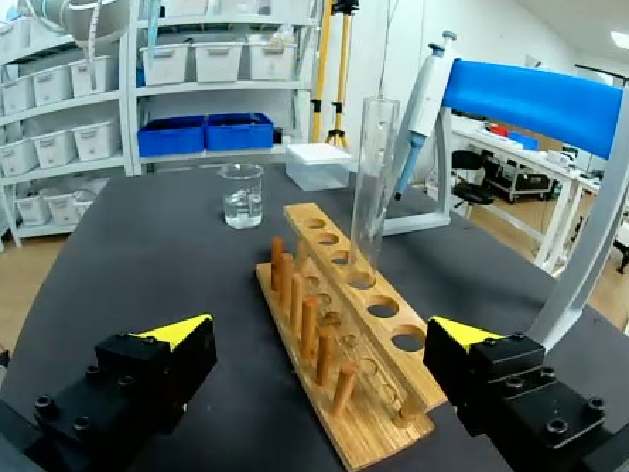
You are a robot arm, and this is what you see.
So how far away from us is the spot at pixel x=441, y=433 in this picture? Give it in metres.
about 0.176m
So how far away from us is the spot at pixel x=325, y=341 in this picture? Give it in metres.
about 0.180m
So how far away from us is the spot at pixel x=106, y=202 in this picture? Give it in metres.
about 0.490m
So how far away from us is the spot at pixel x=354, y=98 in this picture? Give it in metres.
about 2.382m
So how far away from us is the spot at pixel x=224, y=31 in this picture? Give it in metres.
about 1.652m
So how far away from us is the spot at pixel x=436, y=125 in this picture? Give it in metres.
about 0.395m
